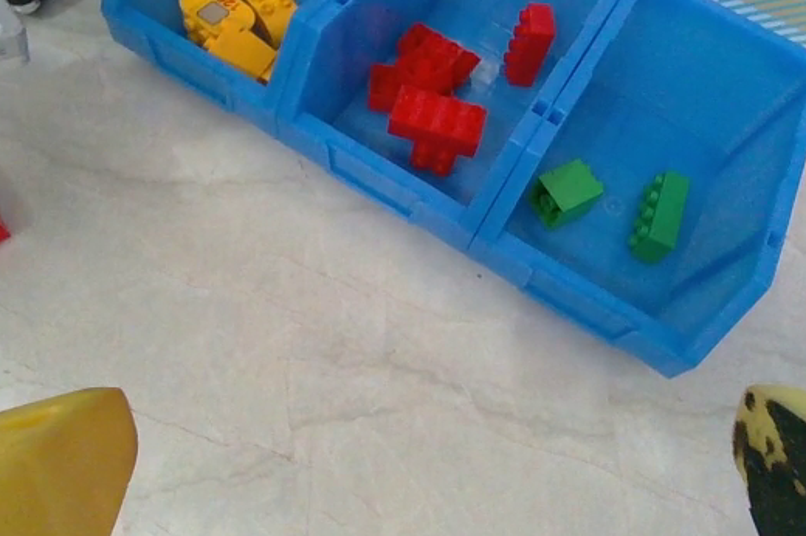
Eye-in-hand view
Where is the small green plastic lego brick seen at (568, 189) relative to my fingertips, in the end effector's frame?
Right by 9.8 cm, down by 11.8 cm, forward by 32.1 cm.

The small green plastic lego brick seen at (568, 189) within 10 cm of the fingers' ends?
No.

